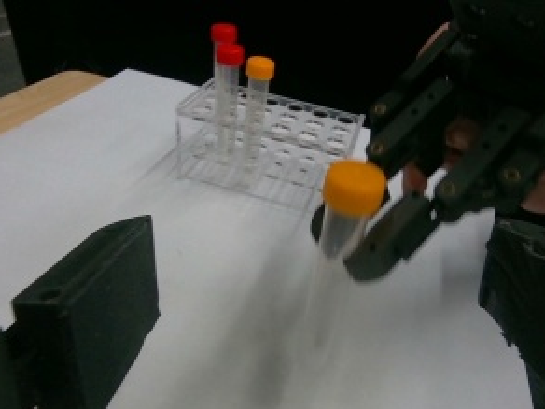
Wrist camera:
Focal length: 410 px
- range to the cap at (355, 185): 5 inches.
